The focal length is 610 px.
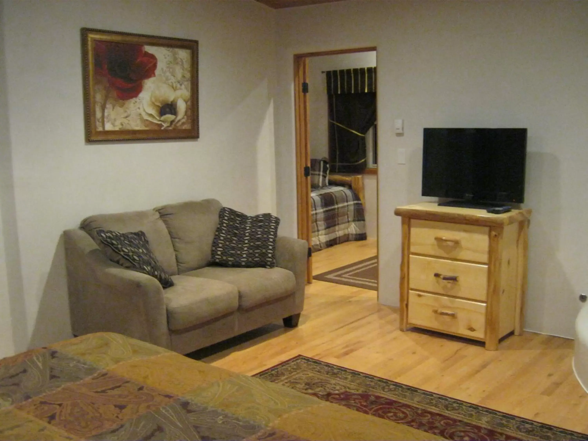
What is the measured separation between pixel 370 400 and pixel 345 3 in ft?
10.3

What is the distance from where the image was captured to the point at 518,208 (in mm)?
4008

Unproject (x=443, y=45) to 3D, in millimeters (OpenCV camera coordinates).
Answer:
(1063, -1245, 4320)

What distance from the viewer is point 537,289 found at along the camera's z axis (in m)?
4.11

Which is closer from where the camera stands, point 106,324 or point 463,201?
point 106,324

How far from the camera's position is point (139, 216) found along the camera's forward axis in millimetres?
4020

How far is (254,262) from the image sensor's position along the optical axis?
418 cm

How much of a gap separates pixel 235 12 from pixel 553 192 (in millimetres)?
2773

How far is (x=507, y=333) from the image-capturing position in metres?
4.06

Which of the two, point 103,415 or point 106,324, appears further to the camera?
point 106,324

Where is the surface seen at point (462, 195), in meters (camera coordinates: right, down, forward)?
(1.16, -0.17, 4.16)

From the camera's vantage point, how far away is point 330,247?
705cm

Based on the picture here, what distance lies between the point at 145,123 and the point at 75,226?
87cm

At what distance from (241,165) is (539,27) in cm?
243

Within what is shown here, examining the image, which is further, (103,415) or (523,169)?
(523,169)

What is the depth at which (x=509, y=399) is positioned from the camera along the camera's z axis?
3.16 m

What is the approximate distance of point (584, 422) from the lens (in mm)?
2891

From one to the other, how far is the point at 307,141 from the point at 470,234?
2.00 m

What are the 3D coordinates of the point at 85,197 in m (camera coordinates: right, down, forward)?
(-1.35, -0.15, 3.93)

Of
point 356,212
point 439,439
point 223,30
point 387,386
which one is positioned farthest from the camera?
point 356,212

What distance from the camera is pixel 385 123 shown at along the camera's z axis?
467cm

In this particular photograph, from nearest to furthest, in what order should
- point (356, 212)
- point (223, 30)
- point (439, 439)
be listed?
point (439, 439) < point (223, 30) < point (356, 212)

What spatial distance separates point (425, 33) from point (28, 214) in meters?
2.97
